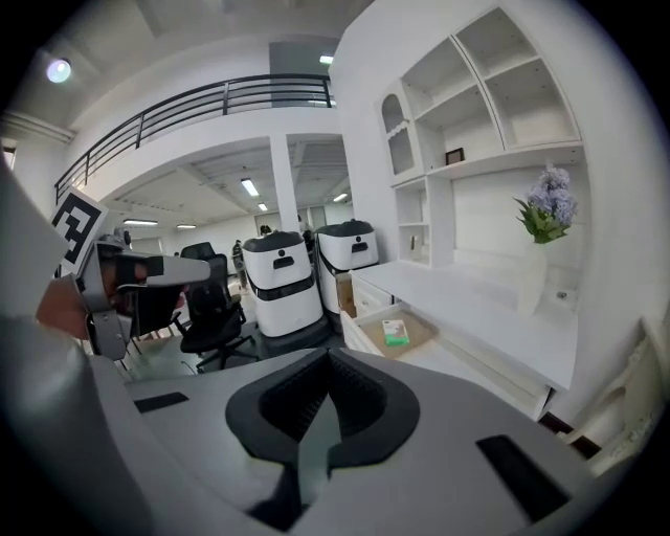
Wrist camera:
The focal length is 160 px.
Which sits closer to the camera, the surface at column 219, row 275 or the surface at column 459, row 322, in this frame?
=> the surface at column 459, row 322
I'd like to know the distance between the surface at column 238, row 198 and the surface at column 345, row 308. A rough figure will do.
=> 15 feet
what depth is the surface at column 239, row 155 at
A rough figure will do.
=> 7 feet
